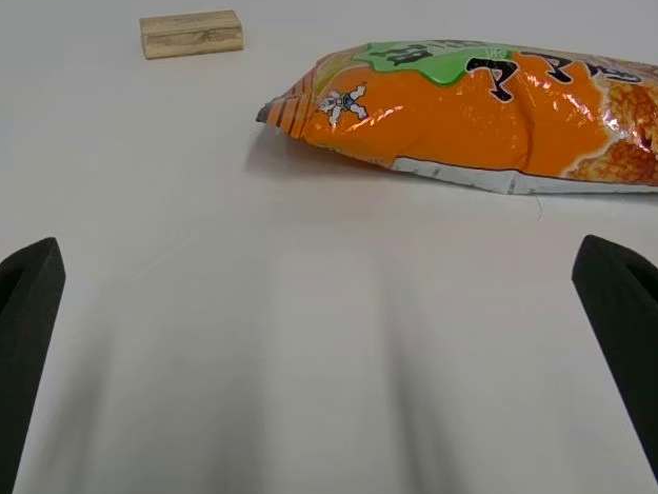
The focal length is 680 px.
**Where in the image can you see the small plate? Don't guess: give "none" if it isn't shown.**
none

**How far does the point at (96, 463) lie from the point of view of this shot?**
195 millimeters.

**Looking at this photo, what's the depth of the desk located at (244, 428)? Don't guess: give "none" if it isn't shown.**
208 millimeters.

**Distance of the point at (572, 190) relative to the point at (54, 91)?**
281 millimeters.

